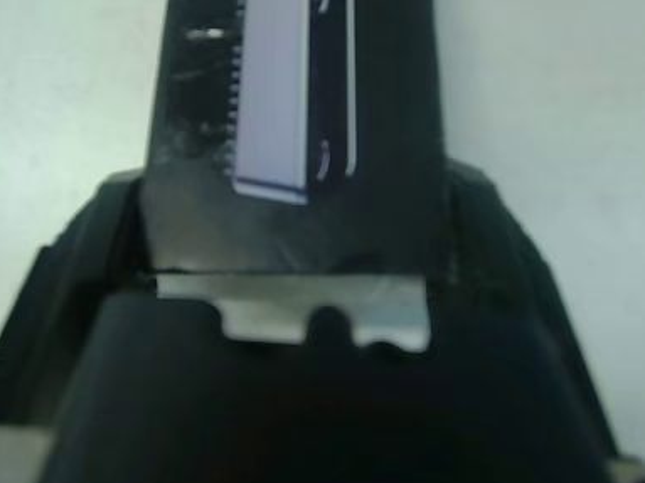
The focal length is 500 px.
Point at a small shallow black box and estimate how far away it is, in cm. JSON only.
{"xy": [297, 160], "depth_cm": 9.4}
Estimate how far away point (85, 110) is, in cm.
16.7
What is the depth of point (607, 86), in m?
0.167
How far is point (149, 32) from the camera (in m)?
0.172
